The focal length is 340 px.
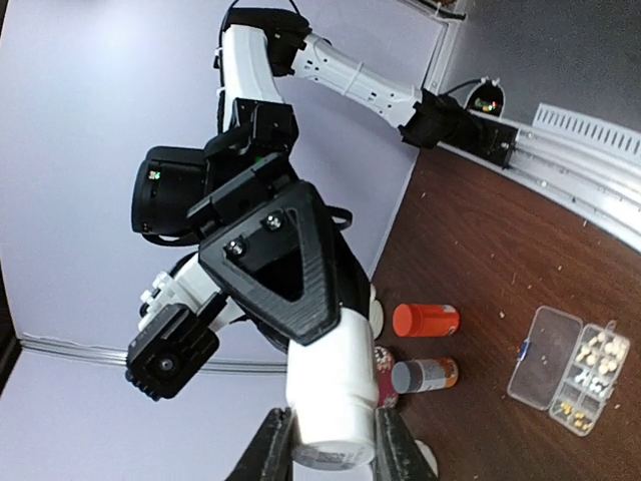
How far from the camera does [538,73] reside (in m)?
0.407

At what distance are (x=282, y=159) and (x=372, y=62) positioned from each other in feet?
1.961

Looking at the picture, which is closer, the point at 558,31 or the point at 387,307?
the point at 558,31

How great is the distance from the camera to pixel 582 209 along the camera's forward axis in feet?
1.142

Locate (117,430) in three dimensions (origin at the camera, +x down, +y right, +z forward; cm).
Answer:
(43.1, -50.8, 61.8)

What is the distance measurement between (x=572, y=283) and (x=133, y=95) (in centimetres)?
78.7

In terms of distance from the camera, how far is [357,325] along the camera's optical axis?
10.9 centimetres

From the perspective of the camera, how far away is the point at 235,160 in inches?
9.98

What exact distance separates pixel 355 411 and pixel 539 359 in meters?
0.414

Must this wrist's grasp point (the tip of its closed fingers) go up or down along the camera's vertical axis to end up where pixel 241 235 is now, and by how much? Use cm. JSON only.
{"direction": "up", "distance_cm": 5.9}

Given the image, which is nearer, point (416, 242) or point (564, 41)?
point (564, 41)

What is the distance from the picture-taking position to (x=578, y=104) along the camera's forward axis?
347mm

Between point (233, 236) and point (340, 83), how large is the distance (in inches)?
15.19

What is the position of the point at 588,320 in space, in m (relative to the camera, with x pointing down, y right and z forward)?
(0.086, 0.317, 0.324)

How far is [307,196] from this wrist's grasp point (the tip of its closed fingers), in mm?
95

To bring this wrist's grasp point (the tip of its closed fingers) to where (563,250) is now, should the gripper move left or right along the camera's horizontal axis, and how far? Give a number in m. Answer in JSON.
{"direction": "right", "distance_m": 0.306}

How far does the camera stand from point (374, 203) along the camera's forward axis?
0.801m

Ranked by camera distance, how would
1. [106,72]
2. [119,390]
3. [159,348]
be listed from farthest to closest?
[119,390]
[106,72]
[159,348]

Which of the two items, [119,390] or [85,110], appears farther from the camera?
[119,390]

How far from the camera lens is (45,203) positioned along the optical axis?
0.561 meters

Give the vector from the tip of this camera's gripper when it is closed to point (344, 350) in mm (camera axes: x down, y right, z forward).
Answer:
(-22, 3, 8)

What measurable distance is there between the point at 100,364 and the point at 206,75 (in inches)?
31.52

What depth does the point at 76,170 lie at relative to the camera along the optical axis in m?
0.557

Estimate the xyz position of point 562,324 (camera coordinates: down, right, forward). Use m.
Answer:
(0.095, 0.299, 0.356)

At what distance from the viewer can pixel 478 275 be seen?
51.4 centimetres

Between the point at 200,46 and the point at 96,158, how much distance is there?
12.14 inches

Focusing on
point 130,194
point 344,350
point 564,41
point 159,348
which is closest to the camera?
point 344,350
